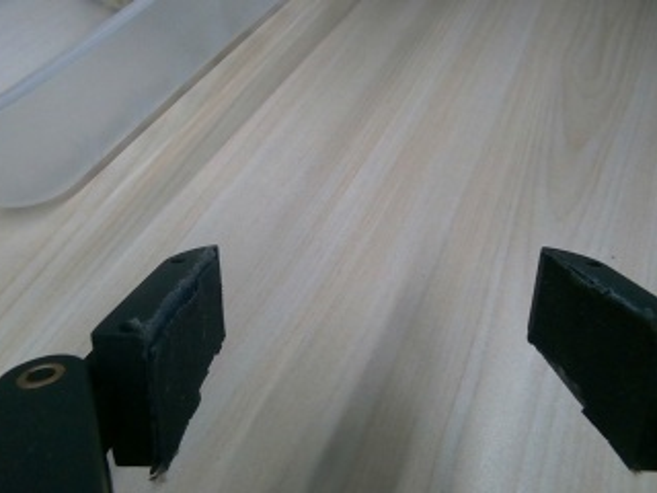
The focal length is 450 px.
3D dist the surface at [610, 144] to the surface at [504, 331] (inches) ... 4.5
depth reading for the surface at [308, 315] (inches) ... 5.8
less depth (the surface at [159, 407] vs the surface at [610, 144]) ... surface at [159, 407]
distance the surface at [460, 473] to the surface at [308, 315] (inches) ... 2.6
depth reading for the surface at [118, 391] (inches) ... 2.6
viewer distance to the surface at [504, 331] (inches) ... 5.9
